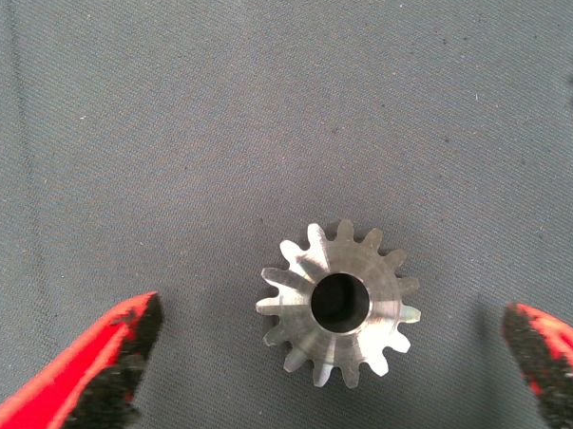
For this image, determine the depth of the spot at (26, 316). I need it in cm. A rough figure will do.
Roughly 12 centimetres from the viewpoint.
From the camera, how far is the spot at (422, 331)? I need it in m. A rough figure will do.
Estimated at 0.12 metres.
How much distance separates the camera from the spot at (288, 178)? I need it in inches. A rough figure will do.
5 inches from the camera.
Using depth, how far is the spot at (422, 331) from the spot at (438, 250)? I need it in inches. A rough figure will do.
I get 1 inch.
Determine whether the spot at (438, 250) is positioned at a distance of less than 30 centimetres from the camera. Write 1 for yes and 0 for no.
1
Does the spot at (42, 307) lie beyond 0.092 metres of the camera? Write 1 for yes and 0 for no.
1
